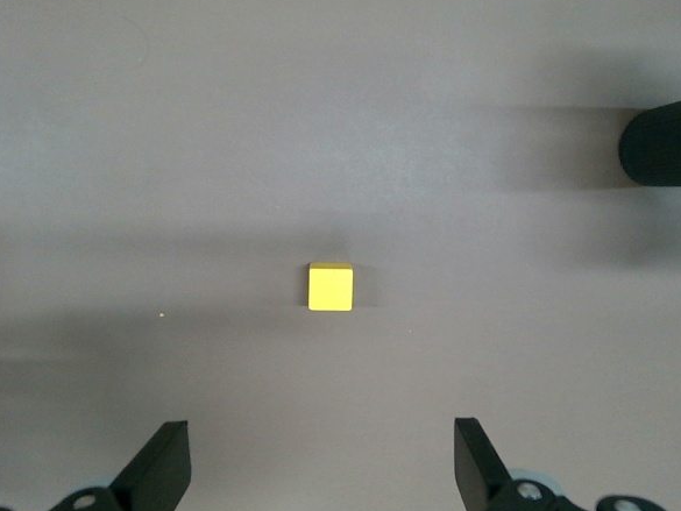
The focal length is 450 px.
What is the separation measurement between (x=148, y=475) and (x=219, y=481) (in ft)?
1.798

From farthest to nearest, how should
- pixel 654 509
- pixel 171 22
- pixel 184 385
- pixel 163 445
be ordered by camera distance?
pixel 184 385 → pixel 171 22 → pixel 163 445 → pixel 654 509

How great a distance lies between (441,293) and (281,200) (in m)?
0.232

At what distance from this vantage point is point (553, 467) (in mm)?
611

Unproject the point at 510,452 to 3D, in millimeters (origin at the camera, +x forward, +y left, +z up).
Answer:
(605, -234, -271)

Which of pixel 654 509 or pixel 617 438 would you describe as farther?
pixel 617 438

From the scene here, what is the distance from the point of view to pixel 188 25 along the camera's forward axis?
1.692 feet

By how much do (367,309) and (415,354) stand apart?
0.088 m

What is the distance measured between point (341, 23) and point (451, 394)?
0.479 meters

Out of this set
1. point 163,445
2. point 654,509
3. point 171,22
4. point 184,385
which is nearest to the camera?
point 654,509

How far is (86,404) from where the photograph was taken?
22.64 inches

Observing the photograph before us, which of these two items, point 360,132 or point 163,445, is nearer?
point 163,445

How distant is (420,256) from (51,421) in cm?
51.6

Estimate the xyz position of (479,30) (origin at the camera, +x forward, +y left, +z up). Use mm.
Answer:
(527, -163, 264)

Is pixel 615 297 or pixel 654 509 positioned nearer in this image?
pixel 654 509

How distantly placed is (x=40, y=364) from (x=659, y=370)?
2.665 feet

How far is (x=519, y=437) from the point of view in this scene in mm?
603

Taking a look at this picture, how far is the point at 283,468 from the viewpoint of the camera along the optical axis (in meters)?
0.597

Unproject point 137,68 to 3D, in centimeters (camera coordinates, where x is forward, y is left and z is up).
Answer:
(52.1, 23.1, 21.4)

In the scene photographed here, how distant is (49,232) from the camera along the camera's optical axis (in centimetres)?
54.3

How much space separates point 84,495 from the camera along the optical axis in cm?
10.4

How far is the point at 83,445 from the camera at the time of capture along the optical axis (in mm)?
583

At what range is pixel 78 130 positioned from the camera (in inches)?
20.78
